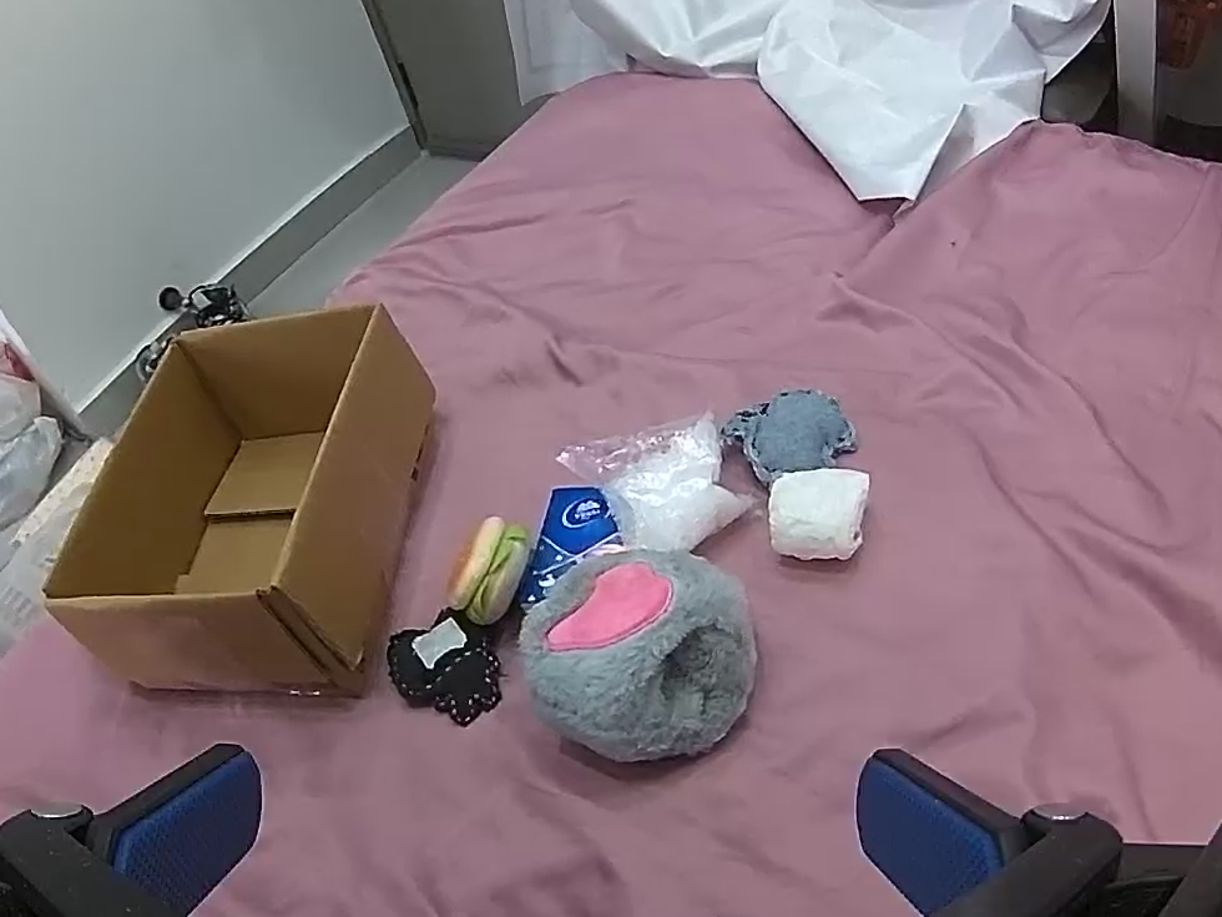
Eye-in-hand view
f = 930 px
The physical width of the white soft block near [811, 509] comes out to 4.3cm.
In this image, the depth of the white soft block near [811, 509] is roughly 40.6cm.
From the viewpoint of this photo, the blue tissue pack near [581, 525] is 45.1cm away.
